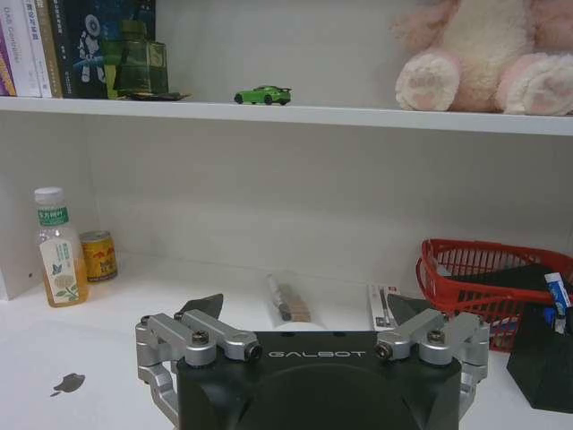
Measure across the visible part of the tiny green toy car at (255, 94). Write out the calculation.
True size: about 7.8 cm
Edge pixels: (235, 94), (290, 95)
Size in the image = sqrt((290 - 235)^2 + (95 - 94)^2) = 55 px
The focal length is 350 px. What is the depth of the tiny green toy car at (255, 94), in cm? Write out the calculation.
Depth = focal length * true size / size in the image = 350 * 7.8 / 55 = 49.6 cm
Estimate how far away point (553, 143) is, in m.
0.57
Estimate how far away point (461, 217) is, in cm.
64.0
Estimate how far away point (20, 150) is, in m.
0.61
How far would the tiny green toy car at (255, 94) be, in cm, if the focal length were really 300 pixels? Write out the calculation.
Depth = focal length * true size / size in the image = 300 * 7.8 / 55 = 42.5 cm
